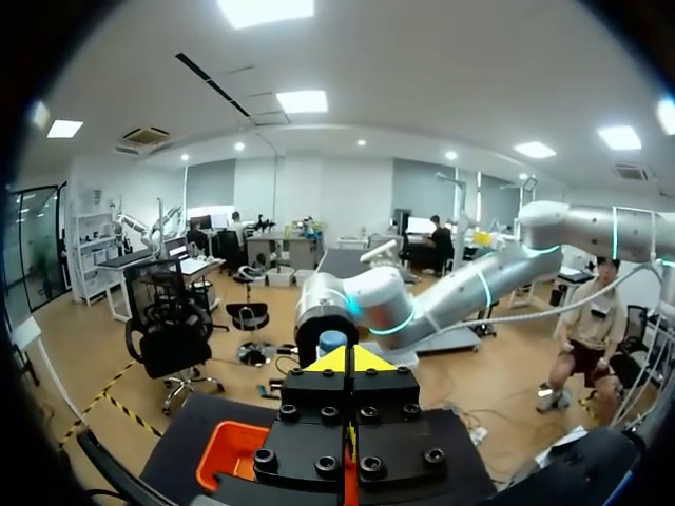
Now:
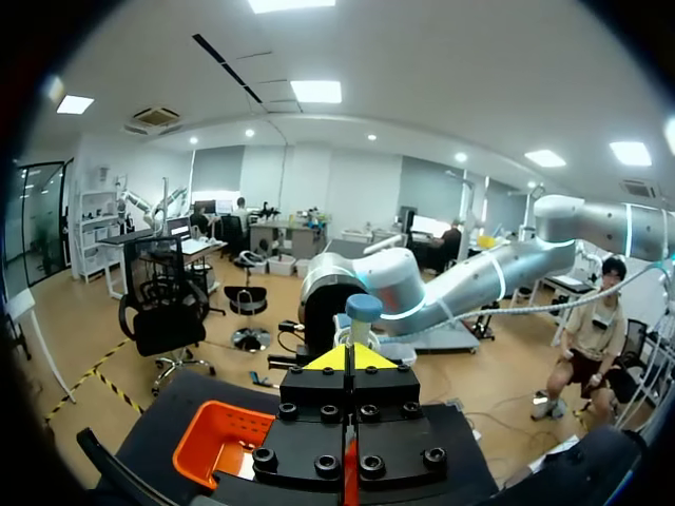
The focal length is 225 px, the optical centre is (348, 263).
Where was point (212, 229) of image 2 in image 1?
[209, 244]
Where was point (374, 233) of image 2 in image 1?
[370, 238]
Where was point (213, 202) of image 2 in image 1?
[208, 218]
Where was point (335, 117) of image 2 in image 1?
[324, 126]
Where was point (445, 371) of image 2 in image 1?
[448, 371]
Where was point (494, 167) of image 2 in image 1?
[484, 162]
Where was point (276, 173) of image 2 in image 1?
[269, 184]
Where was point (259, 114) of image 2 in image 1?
[248, 127]
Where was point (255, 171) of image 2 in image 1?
[248, 183]
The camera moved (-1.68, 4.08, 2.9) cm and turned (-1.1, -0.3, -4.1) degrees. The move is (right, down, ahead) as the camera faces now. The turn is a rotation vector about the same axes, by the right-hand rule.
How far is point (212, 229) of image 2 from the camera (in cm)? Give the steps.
In image 1: (209, 244)
Lens distortion: too large to triangulate
Depth by eye ≈ 412.2 cm
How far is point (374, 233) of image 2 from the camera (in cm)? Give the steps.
In image 1: (370, 238)
Lens distortion: small
Corrected for the turn = (370, 238) rotated by (1.1, 0.3, 4.1) degrees = (373, 235)
Parallax in y = 235 - 233 = 2 px, too small to triangulate
Depth by eye ≈ 382.2 cm
